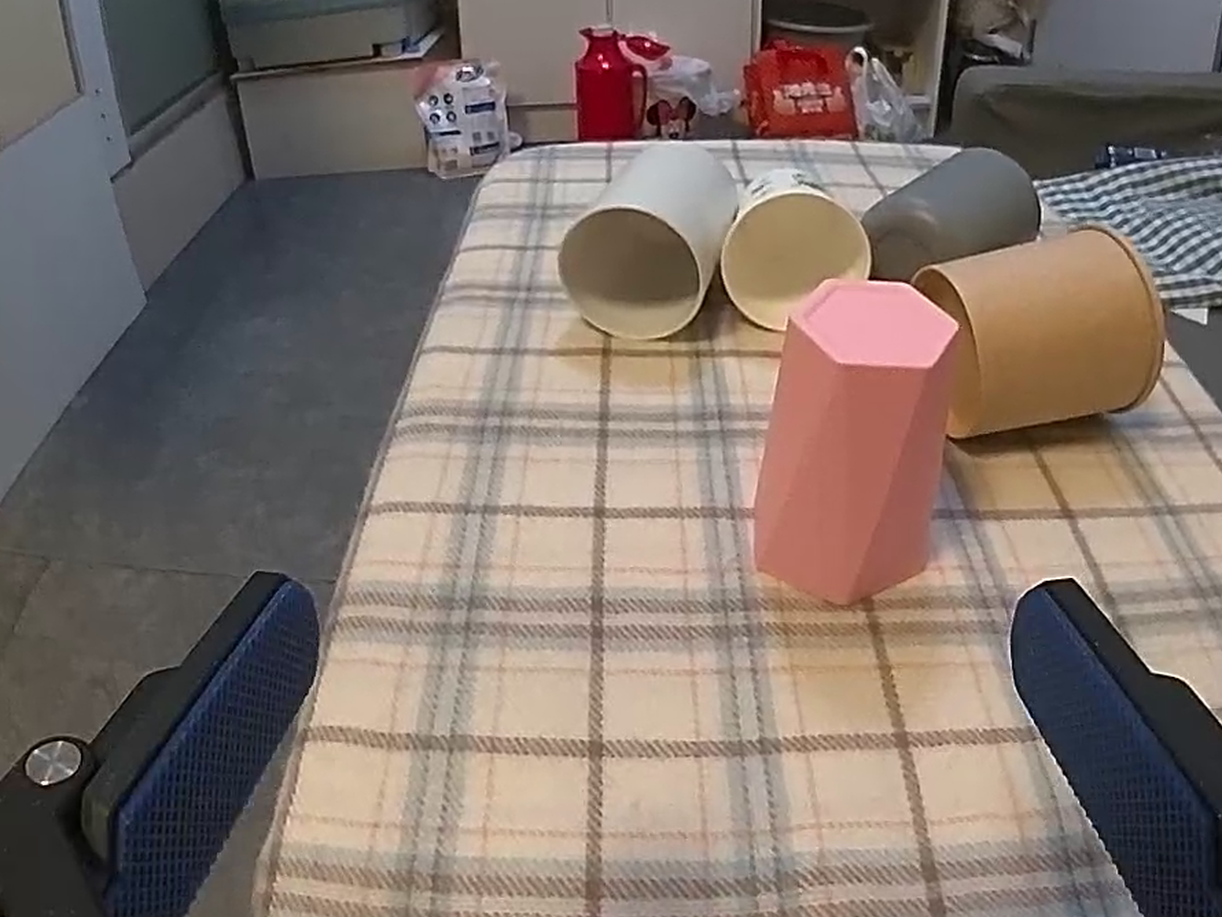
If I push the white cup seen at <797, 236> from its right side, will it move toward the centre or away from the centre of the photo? toward the centre
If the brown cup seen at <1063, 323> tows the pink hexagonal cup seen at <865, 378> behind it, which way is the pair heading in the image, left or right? right
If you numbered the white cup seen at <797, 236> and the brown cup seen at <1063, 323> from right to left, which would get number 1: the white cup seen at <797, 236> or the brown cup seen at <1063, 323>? the brown cup
